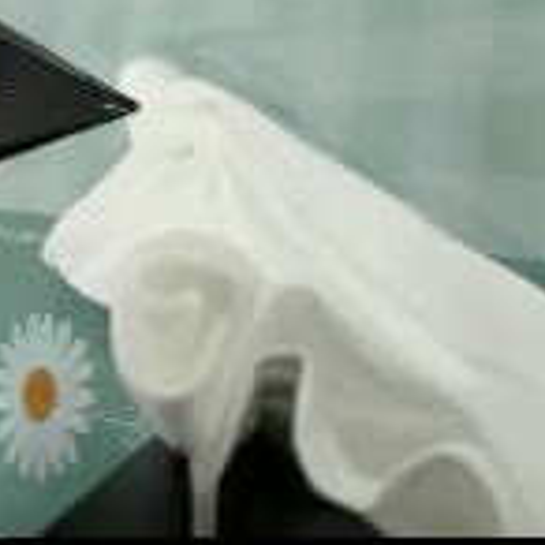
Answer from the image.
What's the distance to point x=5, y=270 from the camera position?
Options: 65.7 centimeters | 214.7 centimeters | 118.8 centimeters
65.7 centimeters

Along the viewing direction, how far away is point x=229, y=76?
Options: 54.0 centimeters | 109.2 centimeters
54.0 centimeters

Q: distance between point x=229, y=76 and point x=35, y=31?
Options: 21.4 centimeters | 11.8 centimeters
21.4 centimeters

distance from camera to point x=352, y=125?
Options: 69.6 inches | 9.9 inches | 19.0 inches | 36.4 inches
19.0 inches

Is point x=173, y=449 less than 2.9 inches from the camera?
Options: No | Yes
No

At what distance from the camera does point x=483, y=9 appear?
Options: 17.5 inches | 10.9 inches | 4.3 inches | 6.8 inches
17.5 inches

